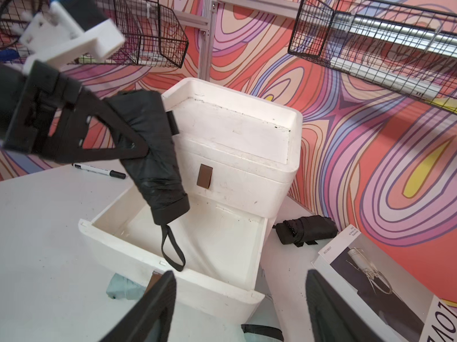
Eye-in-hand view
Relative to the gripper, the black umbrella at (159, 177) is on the left.
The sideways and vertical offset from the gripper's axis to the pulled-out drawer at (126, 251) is 161 millimeters left and 122 millimeters down.
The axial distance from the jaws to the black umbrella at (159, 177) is 152 millimeters.
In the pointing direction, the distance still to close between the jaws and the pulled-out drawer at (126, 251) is 125 millimeters.
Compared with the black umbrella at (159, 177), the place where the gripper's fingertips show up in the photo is lower.
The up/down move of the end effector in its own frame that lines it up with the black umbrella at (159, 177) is 29 millimeters down.
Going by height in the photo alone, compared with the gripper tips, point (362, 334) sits lower.
